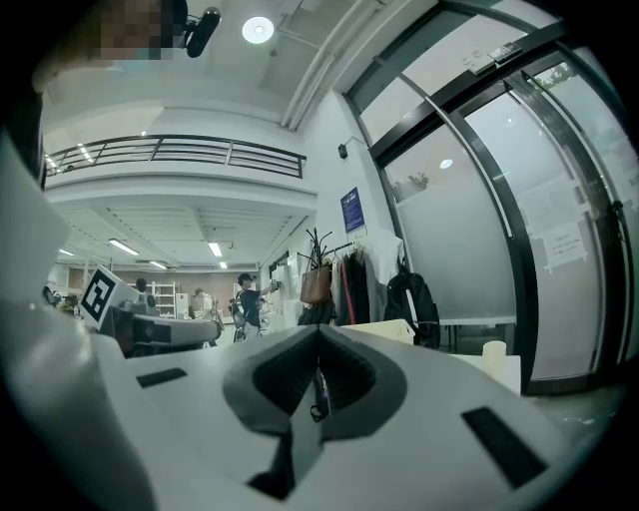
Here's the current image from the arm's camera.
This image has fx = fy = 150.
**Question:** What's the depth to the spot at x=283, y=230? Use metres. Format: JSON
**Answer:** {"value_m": 3.521}

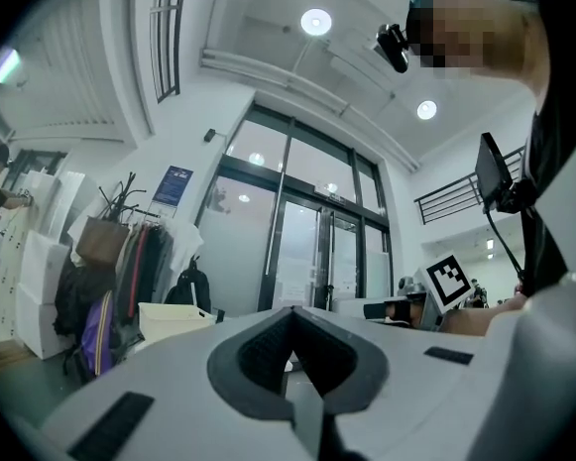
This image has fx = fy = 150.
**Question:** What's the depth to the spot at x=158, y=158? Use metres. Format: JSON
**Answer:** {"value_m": 1.313}

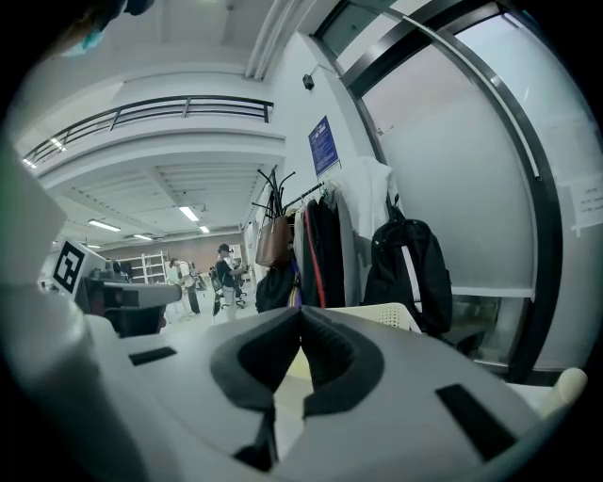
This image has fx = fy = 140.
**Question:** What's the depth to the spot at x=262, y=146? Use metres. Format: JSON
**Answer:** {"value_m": 1.613}

